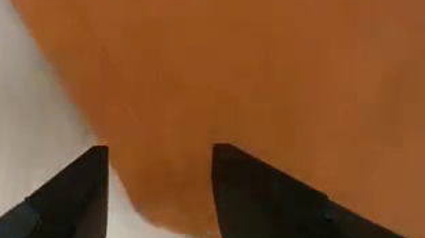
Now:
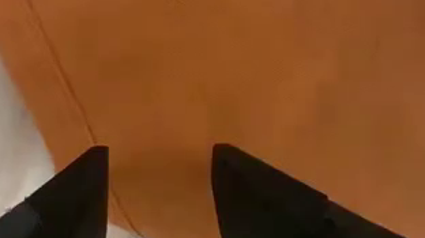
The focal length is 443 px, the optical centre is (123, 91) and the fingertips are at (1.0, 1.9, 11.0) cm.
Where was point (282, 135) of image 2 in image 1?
[347, 133]
